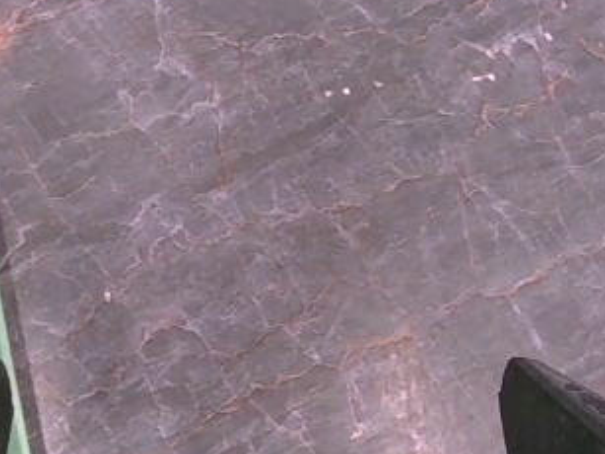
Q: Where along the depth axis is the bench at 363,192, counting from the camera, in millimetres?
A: Its depth is about 335 mm.
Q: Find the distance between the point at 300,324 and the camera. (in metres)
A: Depth: 0.323 m.
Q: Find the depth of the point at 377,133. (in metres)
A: 0.340 m from the camera.
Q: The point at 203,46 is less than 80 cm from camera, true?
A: Yes
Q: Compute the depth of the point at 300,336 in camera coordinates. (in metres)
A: It's about 0.322 m away.
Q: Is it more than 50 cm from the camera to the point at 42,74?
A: No
